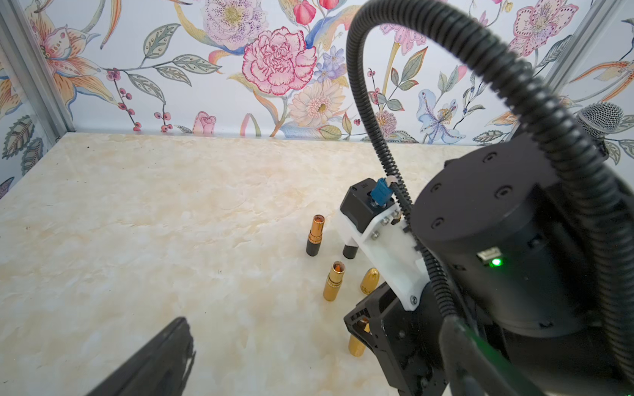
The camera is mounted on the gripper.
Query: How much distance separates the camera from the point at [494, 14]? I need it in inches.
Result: Approximately 22.8 inches.
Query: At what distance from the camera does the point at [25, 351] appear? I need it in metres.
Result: Approximately 0.252 metres.
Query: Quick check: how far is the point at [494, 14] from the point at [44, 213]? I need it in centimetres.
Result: Approximately 92.9 centimetres.
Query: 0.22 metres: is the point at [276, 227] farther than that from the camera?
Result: Yes.
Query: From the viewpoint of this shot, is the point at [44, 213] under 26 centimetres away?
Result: No.
